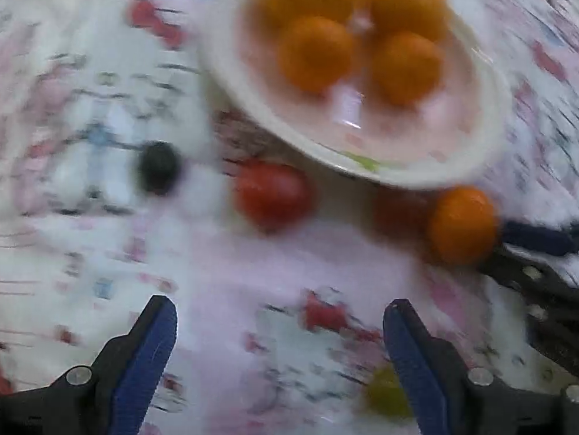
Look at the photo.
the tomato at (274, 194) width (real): 4 cm.
